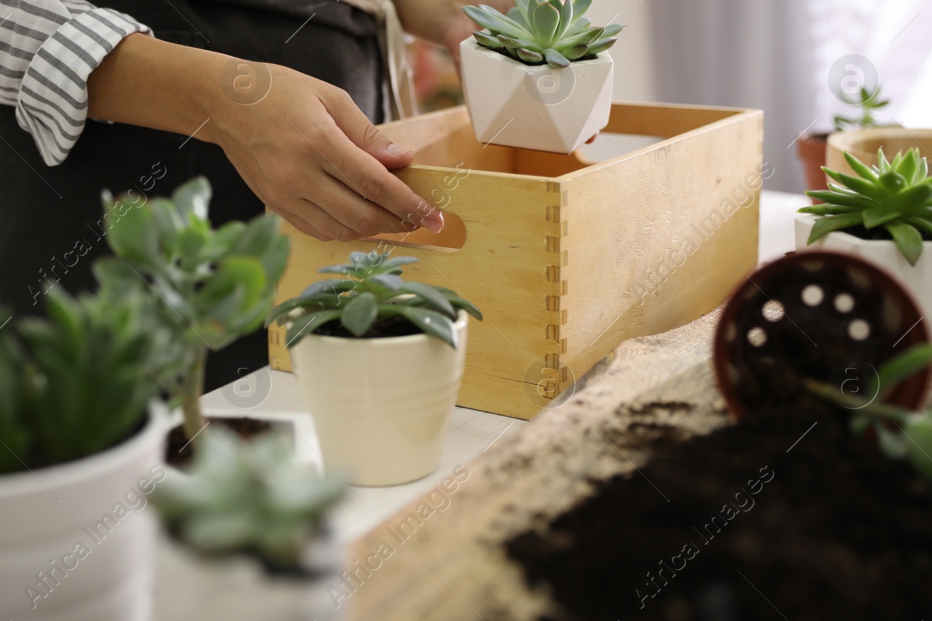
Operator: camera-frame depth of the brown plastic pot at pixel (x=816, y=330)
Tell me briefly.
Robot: Around 609 millimetres.
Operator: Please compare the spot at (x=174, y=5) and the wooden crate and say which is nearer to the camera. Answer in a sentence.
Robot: The wooden crate is closer to the camera.
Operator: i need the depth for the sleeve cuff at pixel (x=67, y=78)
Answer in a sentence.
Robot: Its depth is about 825 millimetres.
